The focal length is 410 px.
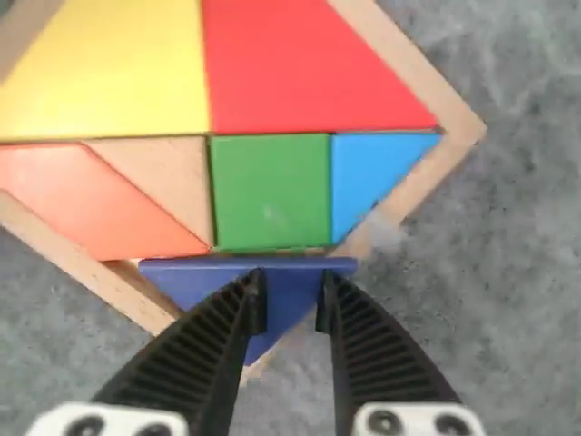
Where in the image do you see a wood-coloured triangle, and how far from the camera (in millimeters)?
(168, 178), 123 millimeters

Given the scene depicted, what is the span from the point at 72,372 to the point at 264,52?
0.126 metres

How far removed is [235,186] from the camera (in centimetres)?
12.4

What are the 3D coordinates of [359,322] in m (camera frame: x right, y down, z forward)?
(0.018, 0.028, 0.104)

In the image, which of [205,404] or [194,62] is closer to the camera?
[205,404]

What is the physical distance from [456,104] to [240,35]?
6.7 centimetres

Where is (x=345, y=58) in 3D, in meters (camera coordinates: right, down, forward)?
(0.017, -0.044, 0.118)

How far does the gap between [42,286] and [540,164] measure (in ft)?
0.566

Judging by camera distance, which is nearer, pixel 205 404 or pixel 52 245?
pixel 205 404

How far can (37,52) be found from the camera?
4.47 inches

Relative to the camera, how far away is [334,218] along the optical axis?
0.129 meters

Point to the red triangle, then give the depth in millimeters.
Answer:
(300, 63), 117 millimeters

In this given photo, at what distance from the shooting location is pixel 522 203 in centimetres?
14.3

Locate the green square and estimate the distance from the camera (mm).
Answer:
[269, 185], 125 mm

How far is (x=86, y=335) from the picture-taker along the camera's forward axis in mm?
143

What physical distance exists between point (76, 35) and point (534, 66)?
13.9 cm

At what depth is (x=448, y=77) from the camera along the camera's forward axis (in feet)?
0.434

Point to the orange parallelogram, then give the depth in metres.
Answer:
(90, 195), 0.123 metres

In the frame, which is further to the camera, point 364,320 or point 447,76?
point 447,76

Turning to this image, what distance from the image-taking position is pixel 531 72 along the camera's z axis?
134mm

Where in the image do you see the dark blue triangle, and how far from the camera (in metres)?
(195, 279), 0.132 metres

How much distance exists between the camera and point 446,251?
14.6cm
